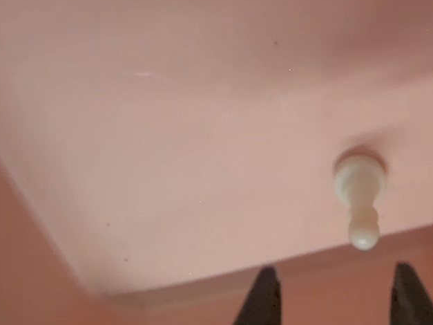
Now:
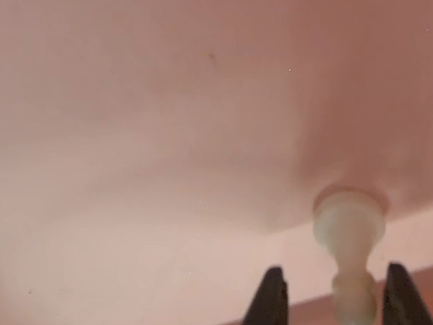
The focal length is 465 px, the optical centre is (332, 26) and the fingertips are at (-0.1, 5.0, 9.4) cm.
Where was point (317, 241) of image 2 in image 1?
[335, 191]
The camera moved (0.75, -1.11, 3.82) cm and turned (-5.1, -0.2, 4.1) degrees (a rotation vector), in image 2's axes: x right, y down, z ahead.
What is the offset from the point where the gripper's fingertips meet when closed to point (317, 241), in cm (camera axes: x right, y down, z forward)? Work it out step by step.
Match in image 1: (335, 191)
Lens distortion: small
Corrected for the turn = (335, 191) rotated by (5.1, 0.2, -4.1) degrees = (347, 145)
Shift in y = 145 - 241 = -96 px
Pixels from centre = 145 - 26 = 119 px
Depth = (focal length × move down - pixels from centre × move ahead) / shift = (465 × (-1.11) - 119 × 3.82) / (-96) = (-516.15 - 454.58) / (-96) = -970.73 / (-96) = 10.1 cm
Right of the camera ≈ -0.3 cm
Down from the camera ≈ 4.4 cm
From the fingertips = (right, down, depth) - fingertips = (-0.3, 4.4, 10.1) - (-0.1, 5.0, 9.4) = (-0.2, -0.6, 0.7) cm
If I closed now, would that point be between the fingertips? maybe
